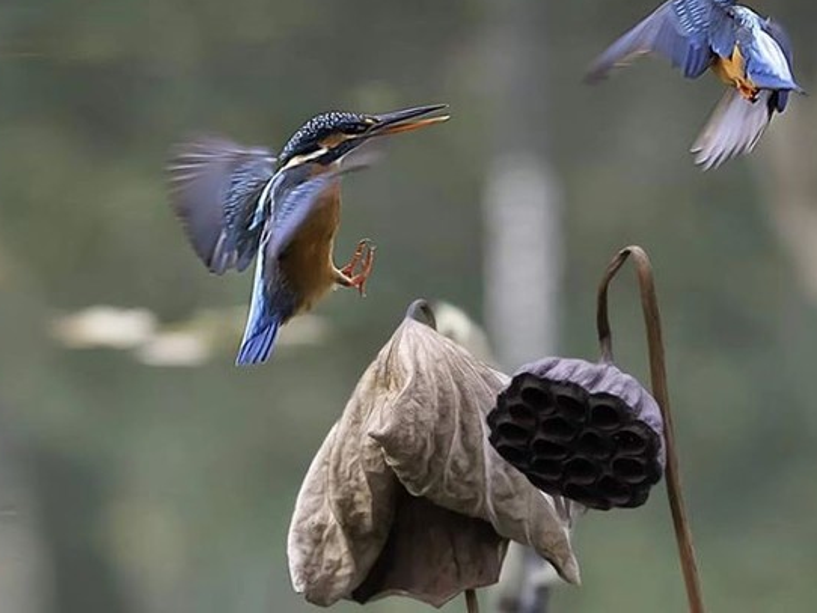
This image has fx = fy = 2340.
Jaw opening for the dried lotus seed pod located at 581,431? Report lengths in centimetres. 8 centimetres or so.
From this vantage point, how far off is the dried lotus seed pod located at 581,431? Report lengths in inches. That's 43 inches.
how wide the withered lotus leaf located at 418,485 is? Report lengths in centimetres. Just about 13 centimetres.
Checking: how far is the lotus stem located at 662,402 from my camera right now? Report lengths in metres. 1.14 metres.
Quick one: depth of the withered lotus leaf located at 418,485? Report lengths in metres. It's about 1.14 metres away.
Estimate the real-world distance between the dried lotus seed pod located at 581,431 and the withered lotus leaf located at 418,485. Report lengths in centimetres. They're about 10 centimetres apart.
